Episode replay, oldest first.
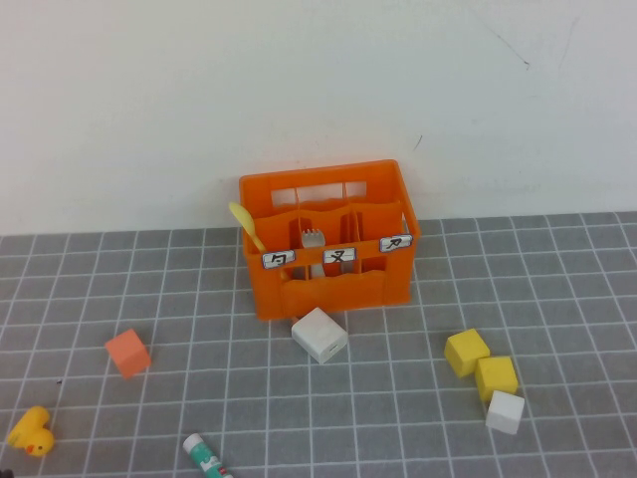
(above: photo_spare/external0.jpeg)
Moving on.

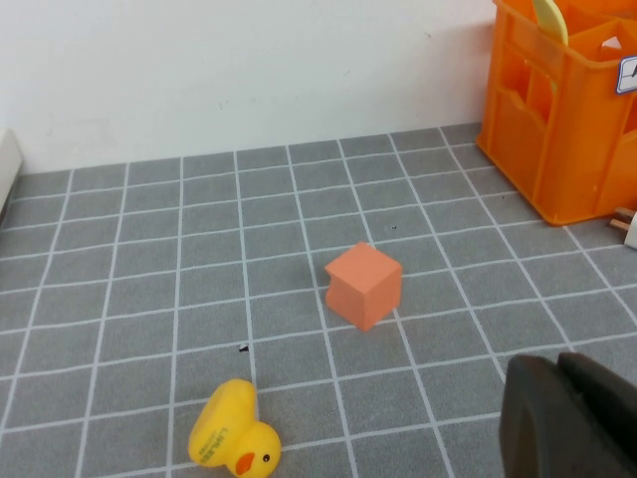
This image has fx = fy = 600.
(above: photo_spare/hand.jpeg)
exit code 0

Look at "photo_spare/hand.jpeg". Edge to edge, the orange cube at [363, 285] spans 55 millimeters.
